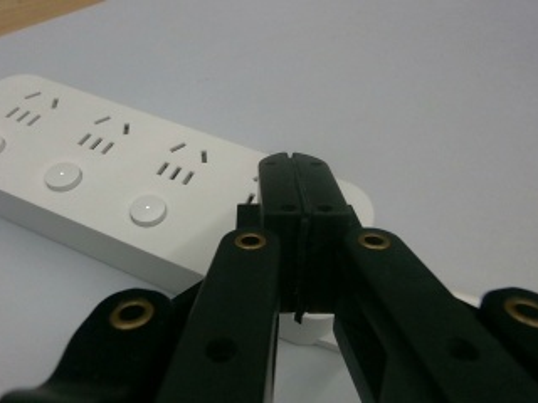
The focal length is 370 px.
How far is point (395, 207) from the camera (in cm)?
20.1
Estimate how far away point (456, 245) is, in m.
0.188
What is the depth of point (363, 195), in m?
0.165
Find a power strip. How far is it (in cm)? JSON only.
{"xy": [116, 180], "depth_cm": 16.0}
